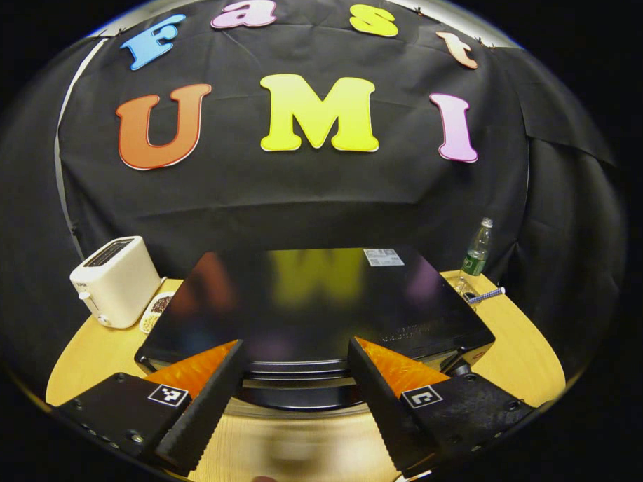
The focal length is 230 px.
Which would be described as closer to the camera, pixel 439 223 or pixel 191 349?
pixel 191 349

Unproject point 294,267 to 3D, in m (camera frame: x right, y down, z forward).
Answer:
(-0.030, 0.033, 0.244)

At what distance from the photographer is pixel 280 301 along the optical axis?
0.188 m

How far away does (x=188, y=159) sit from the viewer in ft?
1.572

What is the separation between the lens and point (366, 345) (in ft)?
0.417

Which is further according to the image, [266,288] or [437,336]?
[266,288]

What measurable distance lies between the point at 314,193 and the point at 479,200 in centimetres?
55.4

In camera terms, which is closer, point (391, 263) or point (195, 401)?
point (195, 401)

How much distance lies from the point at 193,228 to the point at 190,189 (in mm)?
123

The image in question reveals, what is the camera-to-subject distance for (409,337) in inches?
5.83

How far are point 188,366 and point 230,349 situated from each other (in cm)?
3.2

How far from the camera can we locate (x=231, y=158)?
506 mm

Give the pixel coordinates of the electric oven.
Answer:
(316,307)

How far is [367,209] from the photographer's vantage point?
23.40 inches

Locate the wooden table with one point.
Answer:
(509, 356)

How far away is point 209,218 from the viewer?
540mm

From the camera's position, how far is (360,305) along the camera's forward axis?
18.6cm

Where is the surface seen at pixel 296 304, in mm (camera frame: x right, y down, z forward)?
(-21, 62, 186)

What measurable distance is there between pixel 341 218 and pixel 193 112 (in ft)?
1.758
